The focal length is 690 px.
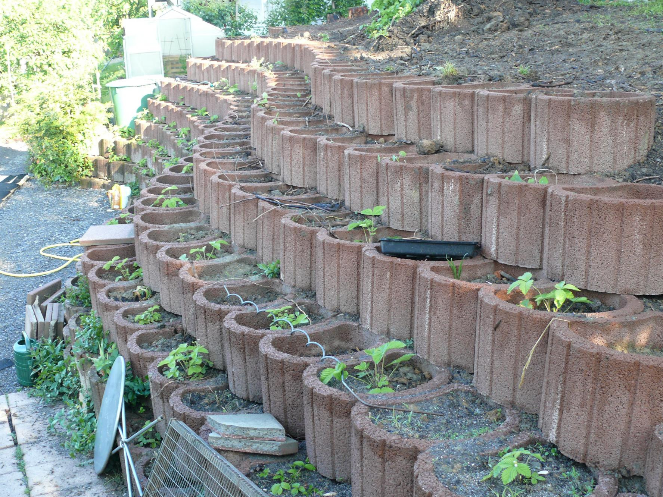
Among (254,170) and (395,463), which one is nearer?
(395,463)

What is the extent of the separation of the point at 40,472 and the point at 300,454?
2.26m

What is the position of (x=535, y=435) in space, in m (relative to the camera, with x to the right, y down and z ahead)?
(0.87, 0.80, 2.95)

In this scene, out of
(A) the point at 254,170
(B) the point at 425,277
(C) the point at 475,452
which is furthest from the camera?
(A) the point at 254,170

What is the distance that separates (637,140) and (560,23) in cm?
423

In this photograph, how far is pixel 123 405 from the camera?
15.0 feet

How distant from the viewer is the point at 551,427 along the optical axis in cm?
289

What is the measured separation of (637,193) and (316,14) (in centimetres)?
1398

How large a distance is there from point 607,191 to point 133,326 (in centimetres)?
354

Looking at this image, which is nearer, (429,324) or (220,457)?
(220,457)

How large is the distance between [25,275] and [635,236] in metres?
8.29

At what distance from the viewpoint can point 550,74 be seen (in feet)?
18.0

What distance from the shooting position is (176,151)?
1027 centimetres

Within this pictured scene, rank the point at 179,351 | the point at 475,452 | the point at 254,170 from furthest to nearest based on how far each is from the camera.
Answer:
the point at 254,170
the point at 179,351
the point at 475,452

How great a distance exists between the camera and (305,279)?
4.78 metres

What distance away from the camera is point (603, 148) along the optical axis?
3907mm

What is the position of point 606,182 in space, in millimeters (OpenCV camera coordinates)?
(1520, -367, 3804)

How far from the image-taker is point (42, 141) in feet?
48.3

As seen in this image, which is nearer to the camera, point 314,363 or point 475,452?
point 475,452

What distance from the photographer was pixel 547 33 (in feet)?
23.6

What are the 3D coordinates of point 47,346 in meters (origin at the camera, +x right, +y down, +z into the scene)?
(-2.74, 0.95, 6.64)

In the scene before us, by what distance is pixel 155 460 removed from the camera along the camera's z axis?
12.9ft

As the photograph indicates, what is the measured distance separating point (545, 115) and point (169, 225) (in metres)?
3.72
